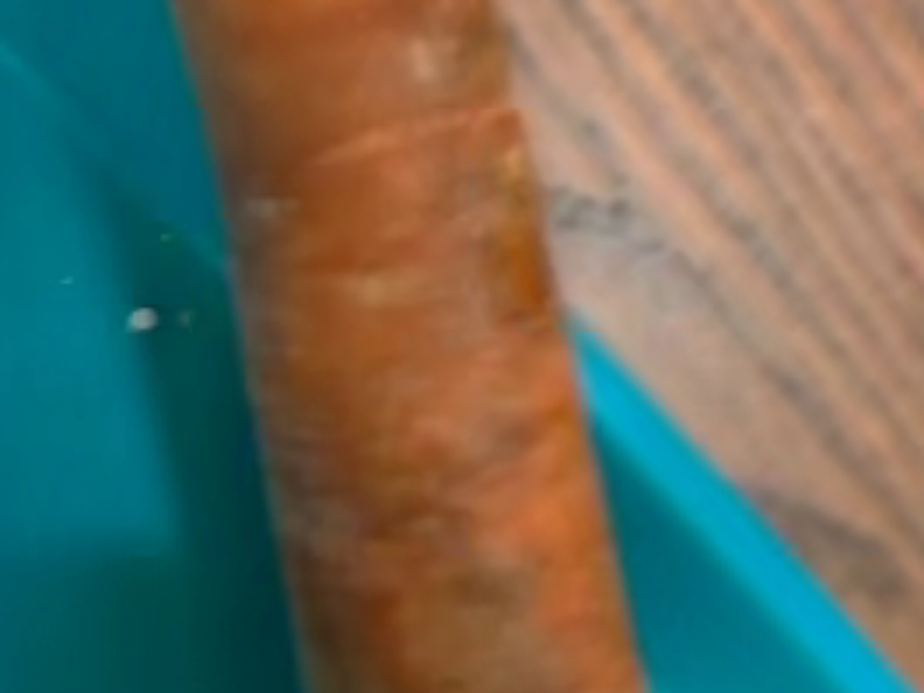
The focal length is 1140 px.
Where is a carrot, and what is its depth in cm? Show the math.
Pixel: (442, 519)
Edge pixels: (268, 478), (584, 414)
Apparent span = √((584 - 268)² + (478 - 414)²) = 322 px
Real span ≈ 2.4 cm
Depth = focal length · real span / apparent span = 1140 · 2.4 / 322 = 8.5 cm
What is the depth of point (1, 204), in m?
0.09
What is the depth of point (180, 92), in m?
0.09
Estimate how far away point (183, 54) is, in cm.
8.0
